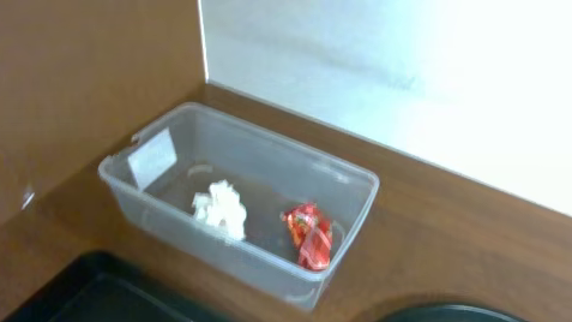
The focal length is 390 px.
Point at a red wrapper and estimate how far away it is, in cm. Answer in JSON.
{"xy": [308, 226], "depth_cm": 53.0}
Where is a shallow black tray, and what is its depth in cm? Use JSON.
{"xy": [101, 305], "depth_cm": 45.0}
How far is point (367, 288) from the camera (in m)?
0.510
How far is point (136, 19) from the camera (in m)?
0.588
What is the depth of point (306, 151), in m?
0.539
